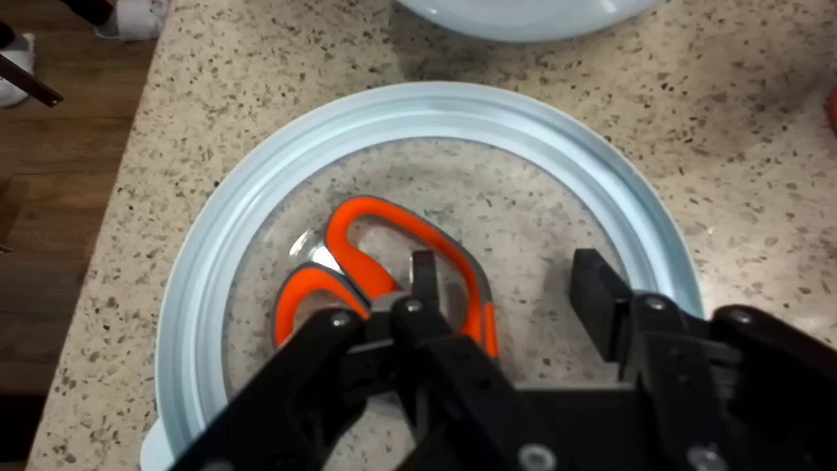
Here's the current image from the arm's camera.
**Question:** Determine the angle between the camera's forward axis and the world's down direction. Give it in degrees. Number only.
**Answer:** 21

